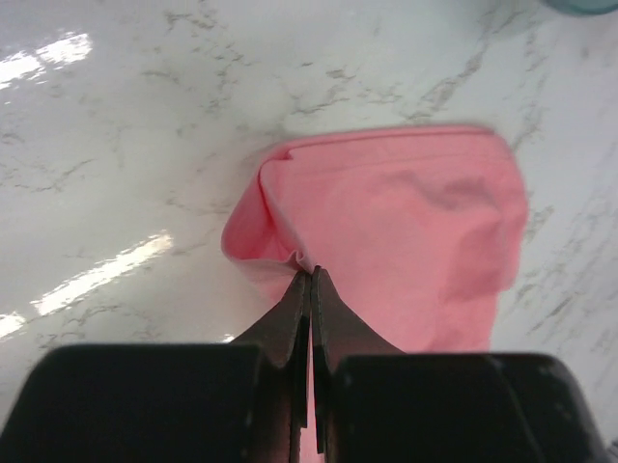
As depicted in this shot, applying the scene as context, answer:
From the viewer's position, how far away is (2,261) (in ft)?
0.60

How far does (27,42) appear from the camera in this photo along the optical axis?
0.16 m

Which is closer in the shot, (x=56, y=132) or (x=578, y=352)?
(x=56, y=132)

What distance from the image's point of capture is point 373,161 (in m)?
0.26

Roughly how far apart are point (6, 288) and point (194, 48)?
0.15 meters

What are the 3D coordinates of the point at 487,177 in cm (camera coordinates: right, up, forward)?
(13.9, 4.5, 30.2)

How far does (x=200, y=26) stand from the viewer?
19.2cm

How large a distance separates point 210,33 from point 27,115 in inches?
3.74

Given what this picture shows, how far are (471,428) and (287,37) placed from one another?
0.23 metres

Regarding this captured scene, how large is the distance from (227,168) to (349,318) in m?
0.15

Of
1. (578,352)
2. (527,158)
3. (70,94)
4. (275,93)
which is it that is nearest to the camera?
(70,94)

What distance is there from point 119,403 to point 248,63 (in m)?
0.21

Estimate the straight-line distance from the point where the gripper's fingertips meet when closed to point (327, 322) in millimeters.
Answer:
58

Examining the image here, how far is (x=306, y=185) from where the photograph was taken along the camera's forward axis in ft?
0.77

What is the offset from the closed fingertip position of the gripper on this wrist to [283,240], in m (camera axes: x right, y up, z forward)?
(-0.017, 0.014, 0.080)

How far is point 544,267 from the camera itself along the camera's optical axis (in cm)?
42.5

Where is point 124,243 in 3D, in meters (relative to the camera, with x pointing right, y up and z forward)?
(-0.105, -0.006, 0.208)

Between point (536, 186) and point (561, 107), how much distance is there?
0.08 m

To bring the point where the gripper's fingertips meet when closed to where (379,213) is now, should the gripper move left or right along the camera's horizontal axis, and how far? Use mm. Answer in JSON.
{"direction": "right", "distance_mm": 47}

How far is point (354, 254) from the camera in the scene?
0.861 feet

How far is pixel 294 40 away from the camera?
217mm

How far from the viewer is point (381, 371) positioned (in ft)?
0.11

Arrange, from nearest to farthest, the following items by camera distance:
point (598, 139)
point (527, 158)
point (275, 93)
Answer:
1. point (275, 93)
2. point (527, 158)
3. point (598, 139)

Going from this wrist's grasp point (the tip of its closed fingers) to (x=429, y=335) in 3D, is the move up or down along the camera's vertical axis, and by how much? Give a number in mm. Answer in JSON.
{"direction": "down", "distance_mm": 68}

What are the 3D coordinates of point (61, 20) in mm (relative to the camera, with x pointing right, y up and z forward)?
(-113, 95, 167)

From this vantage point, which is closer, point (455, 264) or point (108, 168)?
point (108, 168)

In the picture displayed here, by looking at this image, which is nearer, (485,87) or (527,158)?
(485,87)
